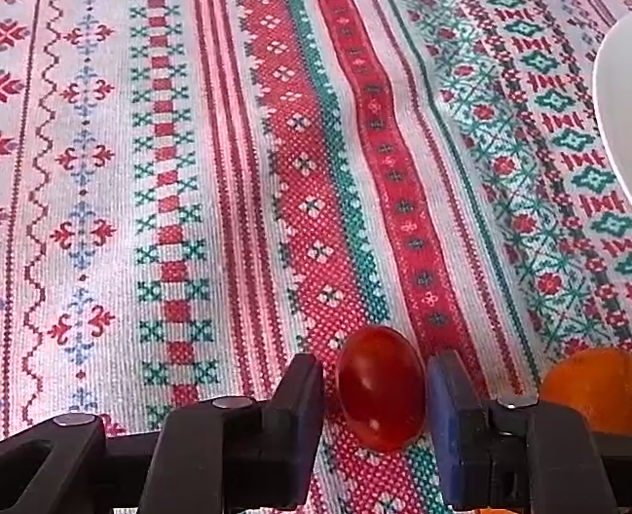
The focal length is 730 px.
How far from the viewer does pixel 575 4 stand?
11.13 inches

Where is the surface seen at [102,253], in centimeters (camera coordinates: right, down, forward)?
(-5.8, 0.0, 19.2)

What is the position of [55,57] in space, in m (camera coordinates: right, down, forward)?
(-0.092, -0.068, 0.236)

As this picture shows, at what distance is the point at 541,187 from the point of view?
0.222 m

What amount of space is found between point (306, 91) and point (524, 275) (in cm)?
9.3

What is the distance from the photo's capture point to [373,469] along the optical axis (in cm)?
16.9

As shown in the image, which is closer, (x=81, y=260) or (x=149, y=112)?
(x=81, y=260)

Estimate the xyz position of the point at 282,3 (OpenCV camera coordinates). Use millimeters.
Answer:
(-14, -96, 264)

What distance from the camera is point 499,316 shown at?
19.4cm

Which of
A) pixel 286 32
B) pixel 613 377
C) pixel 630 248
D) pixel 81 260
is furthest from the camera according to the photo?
pixel 286 32

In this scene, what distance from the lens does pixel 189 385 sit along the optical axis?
6.90 inches

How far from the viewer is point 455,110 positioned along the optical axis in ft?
0.780

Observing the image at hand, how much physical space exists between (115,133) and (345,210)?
0.250 feet

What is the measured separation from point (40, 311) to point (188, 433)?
0.327 ft

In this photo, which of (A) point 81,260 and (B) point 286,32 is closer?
(A) point 81,260

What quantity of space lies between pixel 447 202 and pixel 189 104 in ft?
0.290

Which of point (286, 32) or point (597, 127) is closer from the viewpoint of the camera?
point (597, 127)

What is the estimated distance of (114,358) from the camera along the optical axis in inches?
6.75

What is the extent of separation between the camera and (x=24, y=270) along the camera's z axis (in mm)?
186

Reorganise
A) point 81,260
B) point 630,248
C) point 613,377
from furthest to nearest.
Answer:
1. point 630,248
2. point 81,260
3. point 613,377

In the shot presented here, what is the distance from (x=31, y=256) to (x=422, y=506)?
4.72 inches

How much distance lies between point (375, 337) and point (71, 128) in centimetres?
11.9

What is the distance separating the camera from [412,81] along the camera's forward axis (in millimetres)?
241
